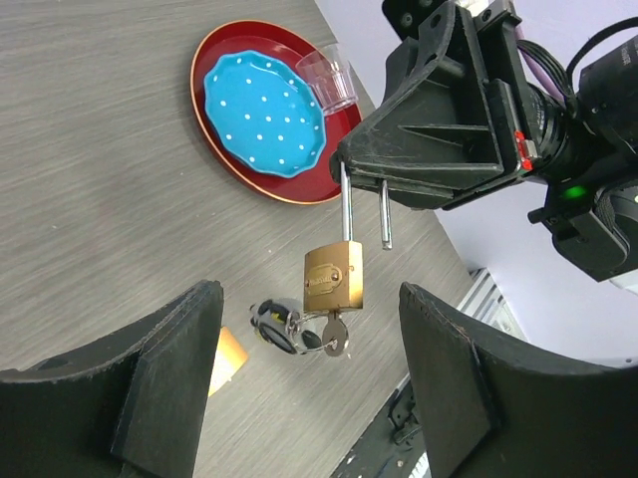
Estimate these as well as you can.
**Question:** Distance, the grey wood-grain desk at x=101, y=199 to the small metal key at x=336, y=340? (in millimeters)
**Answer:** 386

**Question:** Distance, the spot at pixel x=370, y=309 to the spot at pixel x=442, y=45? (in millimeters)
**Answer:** 476

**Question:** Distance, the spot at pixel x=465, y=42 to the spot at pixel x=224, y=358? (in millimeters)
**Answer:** 393

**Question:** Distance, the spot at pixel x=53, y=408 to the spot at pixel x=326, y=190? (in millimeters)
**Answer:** 581

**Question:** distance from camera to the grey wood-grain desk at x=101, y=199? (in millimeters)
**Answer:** 434

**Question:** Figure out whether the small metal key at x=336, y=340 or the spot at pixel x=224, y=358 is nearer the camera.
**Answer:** small metal key at x=336, y=340

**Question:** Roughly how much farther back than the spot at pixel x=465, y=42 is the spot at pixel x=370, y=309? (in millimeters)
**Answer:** 424

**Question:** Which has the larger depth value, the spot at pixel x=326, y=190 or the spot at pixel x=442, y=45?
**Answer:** spot at pixel x=326, y=190

